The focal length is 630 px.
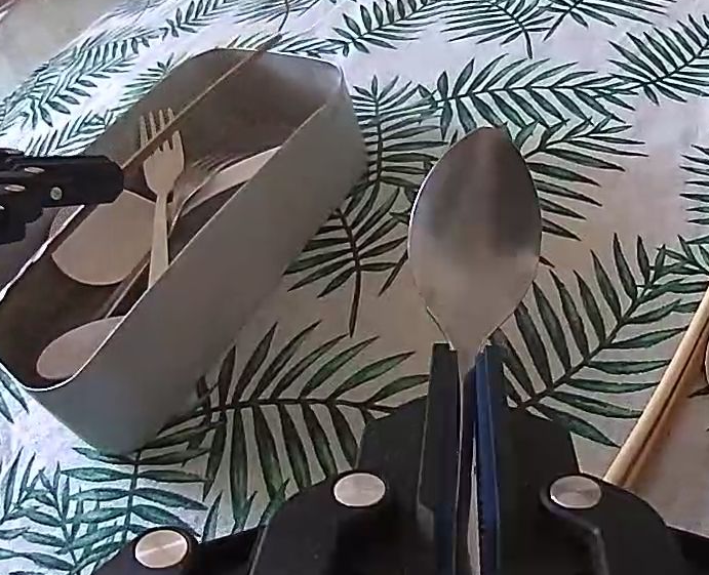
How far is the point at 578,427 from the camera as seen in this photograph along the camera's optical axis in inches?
8.20

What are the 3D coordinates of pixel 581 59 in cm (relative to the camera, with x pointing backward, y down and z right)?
(-34.1, -13.5, 13.3)

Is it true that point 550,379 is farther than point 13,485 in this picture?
No

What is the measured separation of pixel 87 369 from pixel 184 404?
0.184ft

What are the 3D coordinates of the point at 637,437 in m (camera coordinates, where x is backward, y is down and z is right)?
(-0.194, 0.053, 0.093)

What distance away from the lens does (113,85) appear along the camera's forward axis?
47.9 cm

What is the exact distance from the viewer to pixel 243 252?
266mm

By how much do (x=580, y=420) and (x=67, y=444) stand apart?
0.220 metres

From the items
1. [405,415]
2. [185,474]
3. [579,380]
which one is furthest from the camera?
[185,474]

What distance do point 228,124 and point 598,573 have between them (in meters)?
0.346

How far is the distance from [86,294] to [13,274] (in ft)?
0.135

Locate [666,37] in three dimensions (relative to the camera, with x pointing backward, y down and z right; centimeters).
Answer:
(-33.3, -15.3, 19.0)

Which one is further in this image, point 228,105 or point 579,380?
point 228,105

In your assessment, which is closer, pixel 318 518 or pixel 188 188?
pixel 318 518

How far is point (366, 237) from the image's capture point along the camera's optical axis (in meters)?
0.295

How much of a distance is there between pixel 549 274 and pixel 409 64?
19.2 cm

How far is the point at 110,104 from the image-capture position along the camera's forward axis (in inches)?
18.14

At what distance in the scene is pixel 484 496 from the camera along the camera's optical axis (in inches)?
3.26

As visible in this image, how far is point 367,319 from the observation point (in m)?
0.265

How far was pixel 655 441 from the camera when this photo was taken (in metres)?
0.192

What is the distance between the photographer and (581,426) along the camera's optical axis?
0.208 metres

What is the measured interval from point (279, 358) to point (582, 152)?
173mm

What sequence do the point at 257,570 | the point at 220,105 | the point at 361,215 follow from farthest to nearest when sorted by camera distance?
the point at 220,105 > the point at 361,215 > the point at 257,570
